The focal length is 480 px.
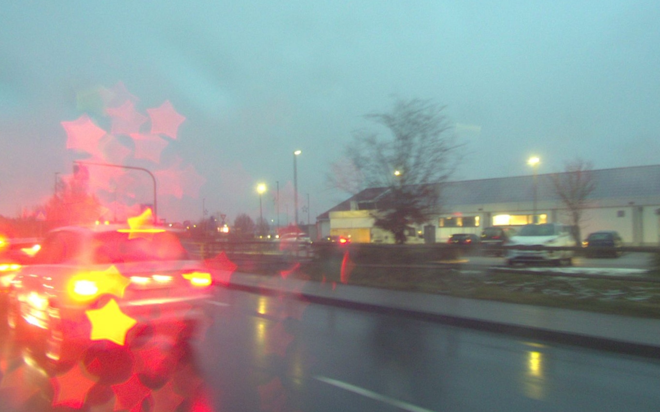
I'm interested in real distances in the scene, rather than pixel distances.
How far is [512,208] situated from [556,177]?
13529 millimetres

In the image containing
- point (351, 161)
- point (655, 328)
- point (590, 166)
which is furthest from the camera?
point (590, 166)

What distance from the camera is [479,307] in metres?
9.44

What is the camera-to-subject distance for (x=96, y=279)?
519 centimetres

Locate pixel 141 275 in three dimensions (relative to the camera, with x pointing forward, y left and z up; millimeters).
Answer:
(5444, 2165, -772)

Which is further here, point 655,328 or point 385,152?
point 385,152

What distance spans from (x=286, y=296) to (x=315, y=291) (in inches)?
30.3

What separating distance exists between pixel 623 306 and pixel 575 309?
0.74m

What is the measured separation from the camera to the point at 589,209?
1640 inches

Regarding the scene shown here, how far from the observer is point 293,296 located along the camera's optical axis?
11.9m

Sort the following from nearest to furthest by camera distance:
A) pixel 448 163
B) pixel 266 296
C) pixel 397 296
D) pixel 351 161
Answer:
pixel 397 296 < pixel 266 296 < pixel 448 163 < pixel 351 161

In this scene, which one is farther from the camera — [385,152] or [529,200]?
[529,200]

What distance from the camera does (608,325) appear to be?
8145 mm

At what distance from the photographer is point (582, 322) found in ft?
28.2

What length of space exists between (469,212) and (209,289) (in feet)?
145

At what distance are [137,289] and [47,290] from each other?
1308mm

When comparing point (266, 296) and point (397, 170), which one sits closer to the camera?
point (266, 296)

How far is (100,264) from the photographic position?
17.2ft

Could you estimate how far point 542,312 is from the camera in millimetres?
9165

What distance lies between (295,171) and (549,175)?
17019 mm

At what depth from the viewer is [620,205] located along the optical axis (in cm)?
4033

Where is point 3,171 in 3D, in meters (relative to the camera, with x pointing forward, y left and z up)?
(33.56, 23.20, 2.39)

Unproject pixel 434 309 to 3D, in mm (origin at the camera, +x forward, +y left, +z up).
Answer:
(9170, -1990, -1913)
